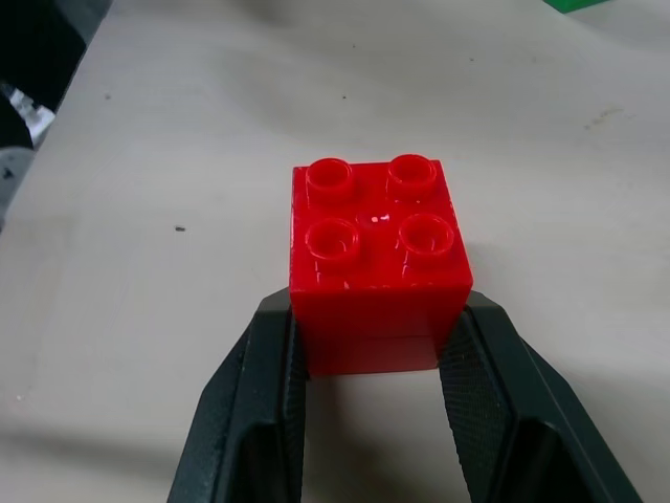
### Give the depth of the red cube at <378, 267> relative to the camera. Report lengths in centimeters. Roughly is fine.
7

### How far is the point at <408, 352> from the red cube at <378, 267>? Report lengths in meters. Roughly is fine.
0.02

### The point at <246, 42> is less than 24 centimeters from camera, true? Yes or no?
yes

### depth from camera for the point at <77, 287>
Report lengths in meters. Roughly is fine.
0.11

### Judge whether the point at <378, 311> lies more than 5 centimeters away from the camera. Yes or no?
yes

